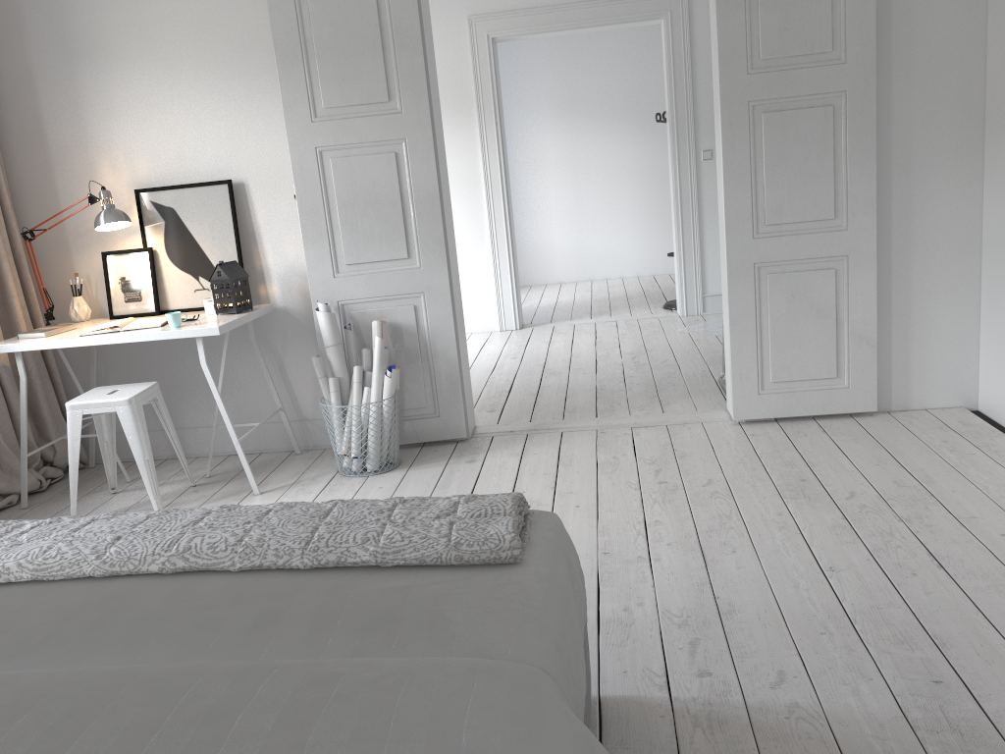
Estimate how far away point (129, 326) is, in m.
3.944
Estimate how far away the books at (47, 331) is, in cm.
403.2
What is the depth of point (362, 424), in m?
4.035
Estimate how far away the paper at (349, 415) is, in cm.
408.5
